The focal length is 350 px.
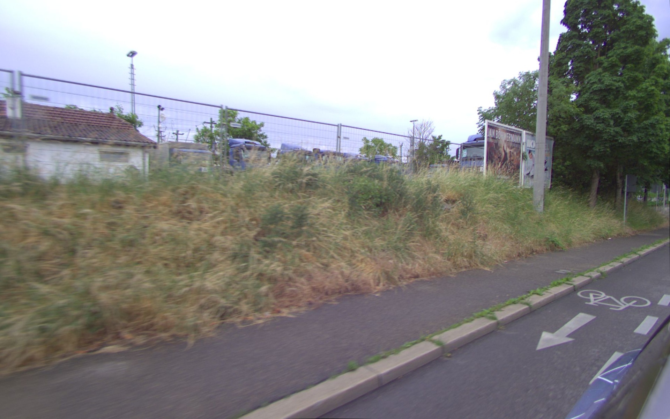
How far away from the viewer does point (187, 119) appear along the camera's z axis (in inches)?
292

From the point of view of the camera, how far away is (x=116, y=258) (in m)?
3.69

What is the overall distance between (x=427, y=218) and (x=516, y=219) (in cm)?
338

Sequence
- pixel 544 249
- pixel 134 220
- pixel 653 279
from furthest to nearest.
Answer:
pixel 544 249 → pixel 653 279 → pixel 134 220

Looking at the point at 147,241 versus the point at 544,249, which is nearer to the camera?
the point at 147,241

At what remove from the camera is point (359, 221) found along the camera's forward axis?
7.35 metres

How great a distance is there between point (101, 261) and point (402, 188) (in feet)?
22.6

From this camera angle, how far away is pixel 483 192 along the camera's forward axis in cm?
1232

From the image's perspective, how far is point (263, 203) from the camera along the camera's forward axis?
6.66 m

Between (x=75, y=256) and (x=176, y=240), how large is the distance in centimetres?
113

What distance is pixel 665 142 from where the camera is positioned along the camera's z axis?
17238 millimetres

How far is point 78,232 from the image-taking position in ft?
14.7

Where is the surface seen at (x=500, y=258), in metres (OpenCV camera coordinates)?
(4.08, 1.23, 8.30)

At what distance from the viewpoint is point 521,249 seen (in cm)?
943

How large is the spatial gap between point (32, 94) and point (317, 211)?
17.3ft

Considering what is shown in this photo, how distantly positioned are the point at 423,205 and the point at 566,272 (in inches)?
128

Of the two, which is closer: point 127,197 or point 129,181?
point 127,197

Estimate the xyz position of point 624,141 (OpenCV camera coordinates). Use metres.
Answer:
(14.28, -2.98, 16.83)

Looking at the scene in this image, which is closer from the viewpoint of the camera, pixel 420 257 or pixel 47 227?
pixel 47 227

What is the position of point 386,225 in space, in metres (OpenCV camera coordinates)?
(1.18, 0.40, 7.32)

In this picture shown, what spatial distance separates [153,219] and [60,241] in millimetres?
1104

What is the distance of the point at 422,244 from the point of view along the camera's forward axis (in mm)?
7537

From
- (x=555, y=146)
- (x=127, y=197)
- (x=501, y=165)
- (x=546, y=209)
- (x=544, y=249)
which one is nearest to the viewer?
(x=127, y=197)
